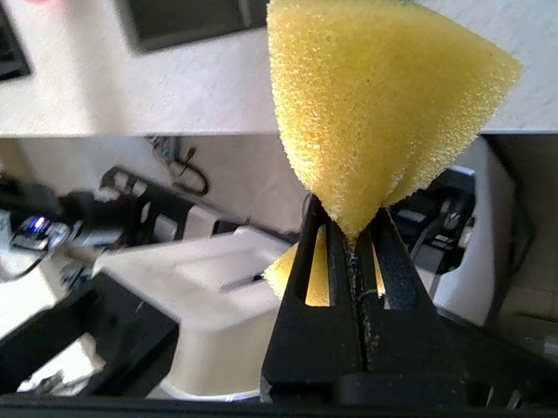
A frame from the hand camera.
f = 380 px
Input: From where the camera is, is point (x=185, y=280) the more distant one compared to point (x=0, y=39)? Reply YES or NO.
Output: NO.
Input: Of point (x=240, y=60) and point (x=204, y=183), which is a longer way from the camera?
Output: Probably point (x=204, y=183).
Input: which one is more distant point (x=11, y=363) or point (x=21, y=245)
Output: Point (x=21, y=245) is deeper.
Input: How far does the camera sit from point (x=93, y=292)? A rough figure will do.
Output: About 30 centimetres from the camera.
